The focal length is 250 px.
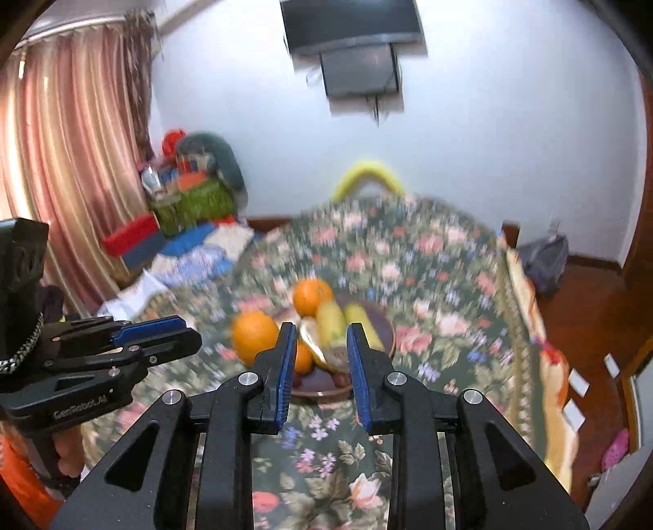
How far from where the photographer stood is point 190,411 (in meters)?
0.062

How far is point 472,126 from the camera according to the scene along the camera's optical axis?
3.278 feet

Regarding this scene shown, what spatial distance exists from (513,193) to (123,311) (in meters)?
1.925

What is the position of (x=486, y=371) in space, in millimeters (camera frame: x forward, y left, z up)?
(250, -212, -128)

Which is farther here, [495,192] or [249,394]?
[495,192]

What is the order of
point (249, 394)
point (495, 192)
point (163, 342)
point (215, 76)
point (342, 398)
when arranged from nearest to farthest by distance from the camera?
point (249, 394), point (163, 342), point (342, 398), point (495, 192), point (215, 76)

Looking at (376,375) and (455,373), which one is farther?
(455,373)

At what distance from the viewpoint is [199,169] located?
149.8cm

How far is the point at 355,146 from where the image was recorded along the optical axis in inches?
51.79

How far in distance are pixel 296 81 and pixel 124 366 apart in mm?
1580

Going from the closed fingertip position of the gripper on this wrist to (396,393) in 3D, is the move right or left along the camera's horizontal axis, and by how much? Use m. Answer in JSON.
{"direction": "right", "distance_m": 0.024}

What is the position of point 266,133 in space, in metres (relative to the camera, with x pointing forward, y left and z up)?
(1.430, 0.338, 0.880)

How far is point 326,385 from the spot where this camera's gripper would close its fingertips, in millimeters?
162

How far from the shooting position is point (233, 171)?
1561mm

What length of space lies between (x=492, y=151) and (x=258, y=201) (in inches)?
61.82

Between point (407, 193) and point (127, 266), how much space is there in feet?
5.004

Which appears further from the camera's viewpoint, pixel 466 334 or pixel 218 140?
pixel 218 140

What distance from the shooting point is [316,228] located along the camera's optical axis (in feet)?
2.131

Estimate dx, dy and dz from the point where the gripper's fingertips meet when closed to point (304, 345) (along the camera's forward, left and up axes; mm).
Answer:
(170, 19, -54)

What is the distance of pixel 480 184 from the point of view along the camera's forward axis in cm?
116.8

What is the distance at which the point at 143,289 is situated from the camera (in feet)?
2.445

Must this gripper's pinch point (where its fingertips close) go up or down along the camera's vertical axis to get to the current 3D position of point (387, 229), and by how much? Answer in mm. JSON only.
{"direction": "up", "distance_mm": 132}

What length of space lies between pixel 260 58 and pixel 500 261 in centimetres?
164.3

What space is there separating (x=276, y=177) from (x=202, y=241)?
0.780 m

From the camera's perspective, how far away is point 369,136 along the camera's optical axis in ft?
4.113

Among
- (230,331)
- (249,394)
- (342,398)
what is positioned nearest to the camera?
(249,394)

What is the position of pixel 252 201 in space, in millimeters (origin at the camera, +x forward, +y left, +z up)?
(1770, 492, 508)
